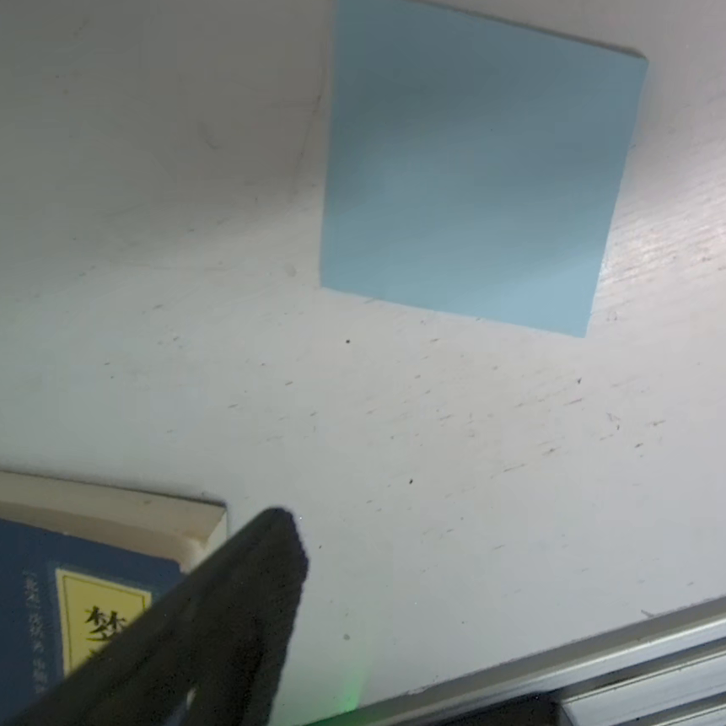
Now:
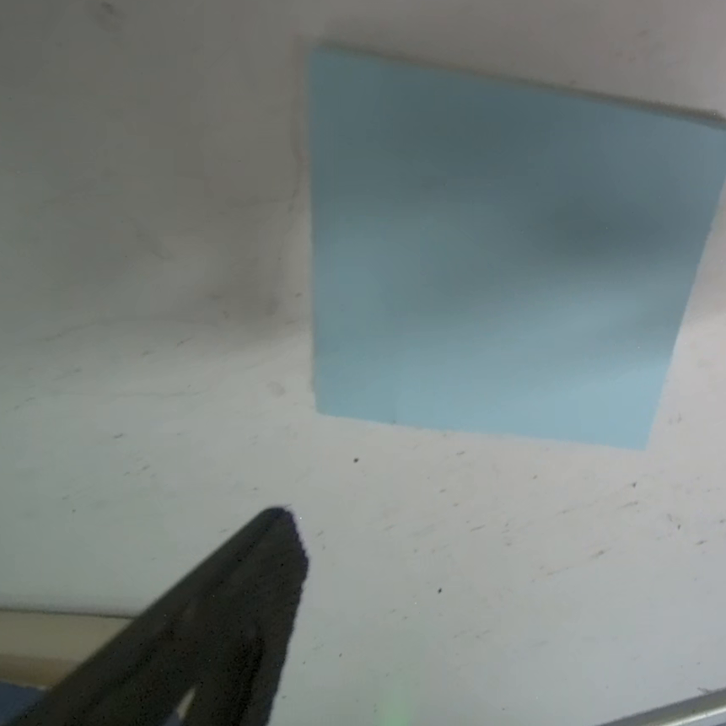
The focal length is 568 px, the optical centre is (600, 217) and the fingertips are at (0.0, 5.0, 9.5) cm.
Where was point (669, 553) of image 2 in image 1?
[611, 454]
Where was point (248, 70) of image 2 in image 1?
[292, 2]
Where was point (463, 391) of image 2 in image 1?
[437, 280]
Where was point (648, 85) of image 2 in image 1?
[584, 25]
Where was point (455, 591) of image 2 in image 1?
[424, 483]
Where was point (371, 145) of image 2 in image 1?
[377, 65]
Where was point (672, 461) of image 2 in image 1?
[610, 356]
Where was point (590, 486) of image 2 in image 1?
[542, 380]
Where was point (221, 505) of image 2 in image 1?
[233, 379]
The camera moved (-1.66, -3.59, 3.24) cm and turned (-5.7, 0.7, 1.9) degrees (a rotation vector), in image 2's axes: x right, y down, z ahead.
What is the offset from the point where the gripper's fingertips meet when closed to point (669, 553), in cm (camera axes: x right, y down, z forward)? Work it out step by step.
In image 1: (611, 454)
Lens distortion: small
Without the rotation = (611, 454) rotated by (5.7, -0.7, -1.9) degrees = (610, 390)
Disparity in y = 390 − 553 = -163 px
Pixels from centre = 390 − 217 = 173 px
Depth = (focal length × move down − pixels from centre × move ahead) ÷ disparity = (568 × (-3.59) − 173 × 3.24) ÷ (-163) = (-2039.12 − 560.52) ÷ (-163) = -2599.64 ÷ (-163) = 15.9 cm
Right of the camera ≈ 1.9 cm
Down from the camera ≈ 8.8 cm
Offset = (right, down, depth) − fingertips = (1.9, 8.8, 15.9) − (0.0, 5.0, 9.5) = (1.9, 3.8, 6.4) cm
Is that point where the fingertips would close? no
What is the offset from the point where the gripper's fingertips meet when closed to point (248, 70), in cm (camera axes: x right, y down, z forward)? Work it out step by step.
In image 1: (292, 2)
Lens distortion: small, but non-square pixels can throw off triangulation
Depth ≈ 9.9 cm
Right of the camera ≈ -6.2 cm
Down from the camera ≈ -2.4 cm
Offset = (right, down, depth) − fingertips = (-6.2, -2.4, 9.9) − (0.0, 5.0, 9.5) = (-6.2, -7.4, 0.4) cm
Is that point where the fingertips would close? no
